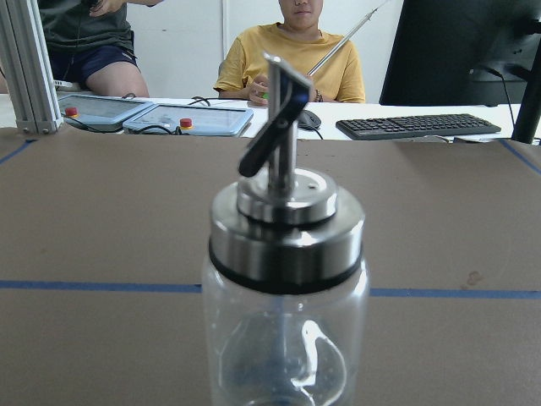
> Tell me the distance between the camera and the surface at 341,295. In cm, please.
Around 12 cm.
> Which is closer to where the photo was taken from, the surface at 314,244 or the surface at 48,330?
The surface at 314,244.
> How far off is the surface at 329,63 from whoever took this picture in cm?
Around 148 cm.
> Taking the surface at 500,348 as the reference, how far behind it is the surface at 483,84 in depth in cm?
Around 51 cm.
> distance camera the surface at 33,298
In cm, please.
Around 32 cm.
